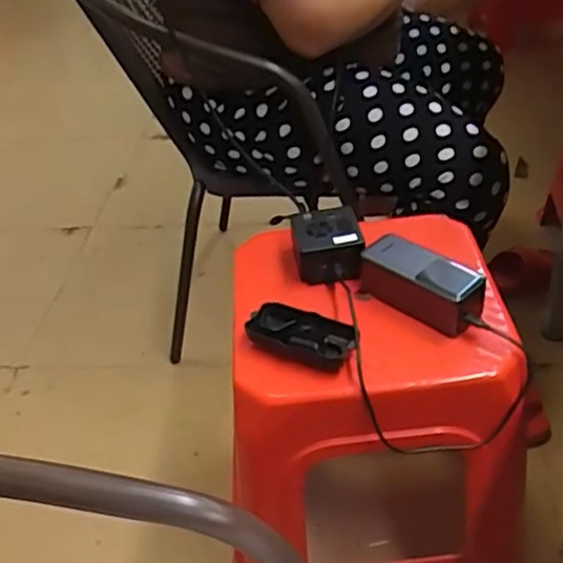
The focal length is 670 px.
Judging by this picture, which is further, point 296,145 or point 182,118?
point 182,118

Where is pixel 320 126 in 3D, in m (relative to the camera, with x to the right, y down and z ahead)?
(0.060, -0.228, 1.018)

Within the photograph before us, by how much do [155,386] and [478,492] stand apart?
2.941 feet

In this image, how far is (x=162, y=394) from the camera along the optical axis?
1.440 metres

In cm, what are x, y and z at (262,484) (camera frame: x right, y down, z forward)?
(-2.0, 21.0, 68.4)

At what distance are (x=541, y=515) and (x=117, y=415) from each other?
2.844ft

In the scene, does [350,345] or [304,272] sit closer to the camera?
[350,345]

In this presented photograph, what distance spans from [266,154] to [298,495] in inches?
23.45

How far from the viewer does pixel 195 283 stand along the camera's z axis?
1725mm

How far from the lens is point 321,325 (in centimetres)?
67.2

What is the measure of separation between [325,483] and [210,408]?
1.363 feet

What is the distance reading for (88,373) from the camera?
4.840ft

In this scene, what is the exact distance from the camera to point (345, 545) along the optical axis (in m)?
1.006

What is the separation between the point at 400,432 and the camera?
0.660 metres

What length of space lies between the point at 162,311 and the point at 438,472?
74.2 cm

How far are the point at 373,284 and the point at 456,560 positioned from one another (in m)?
0.350

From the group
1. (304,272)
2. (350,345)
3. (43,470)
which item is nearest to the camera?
(43,470)

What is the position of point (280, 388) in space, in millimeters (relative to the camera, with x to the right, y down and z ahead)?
(0, 106, 661)

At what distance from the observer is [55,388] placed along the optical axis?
1420mm

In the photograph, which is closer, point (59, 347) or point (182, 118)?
point (182, 118)

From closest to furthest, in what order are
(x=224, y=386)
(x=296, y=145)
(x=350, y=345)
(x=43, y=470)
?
(x=43, y=470)
(x=350, y=345)
(x=296, y=145)
(x=224, y=386)

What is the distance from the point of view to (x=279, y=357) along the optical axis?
2.198ft

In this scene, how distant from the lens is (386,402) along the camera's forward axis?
0.640 m
